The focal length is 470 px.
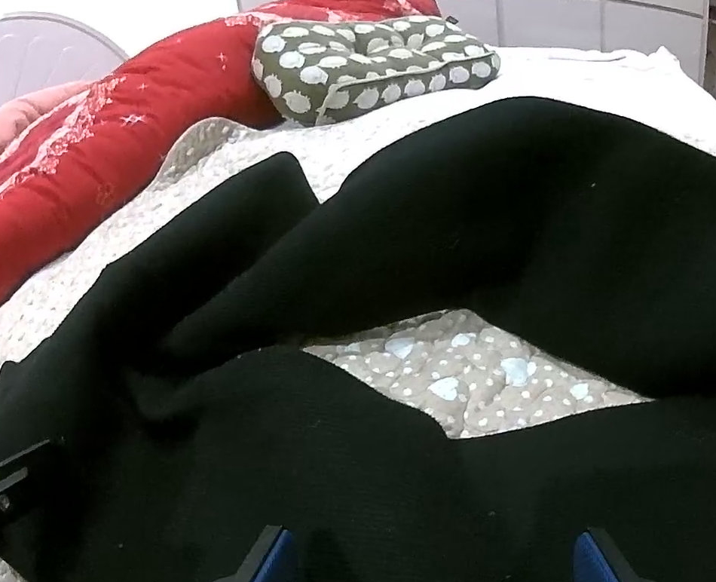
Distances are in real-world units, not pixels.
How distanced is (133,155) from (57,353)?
1.729 ft

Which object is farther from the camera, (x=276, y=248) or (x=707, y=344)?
(x=276, y=248)

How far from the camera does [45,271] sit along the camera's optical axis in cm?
48.3

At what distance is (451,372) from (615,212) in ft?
0.36

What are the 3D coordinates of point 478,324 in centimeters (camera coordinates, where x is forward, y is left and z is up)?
(23.9, -6.3, -1.7)

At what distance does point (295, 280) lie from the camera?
22.7 cm

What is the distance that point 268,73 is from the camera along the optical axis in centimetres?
68.8

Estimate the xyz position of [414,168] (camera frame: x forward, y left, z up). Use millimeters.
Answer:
(221, -25, 60)

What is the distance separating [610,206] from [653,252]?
0.03 metres

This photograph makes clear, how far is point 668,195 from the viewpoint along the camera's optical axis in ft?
0.57

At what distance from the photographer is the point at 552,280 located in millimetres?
212

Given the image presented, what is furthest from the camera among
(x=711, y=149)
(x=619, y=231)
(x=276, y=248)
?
(x=711, y=149)

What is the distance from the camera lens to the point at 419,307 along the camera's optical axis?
0.24 meters

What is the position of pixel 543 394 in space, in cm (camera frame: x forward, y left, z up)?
(19.2, -8.2, -4.4)

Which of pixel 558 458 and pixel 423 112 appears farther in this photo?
pixel 423 112

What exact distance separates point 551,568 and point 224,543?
0.11m

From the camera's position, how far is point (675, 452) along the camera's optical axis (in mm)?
139

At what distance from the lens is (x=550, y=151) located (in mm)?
201

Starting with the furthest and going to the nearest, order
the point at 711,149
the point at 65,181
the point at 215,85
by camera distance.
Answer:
the point at 215,85, the point at 65,181, the point at 711,149

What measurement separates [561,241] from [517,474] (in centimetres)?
11.4

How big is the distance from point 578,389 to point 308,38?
2.350 ft

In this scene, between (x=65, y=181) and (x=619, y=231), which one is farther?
(x=65, y=181)

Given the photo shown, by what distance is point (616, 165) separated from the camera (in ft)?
0.61
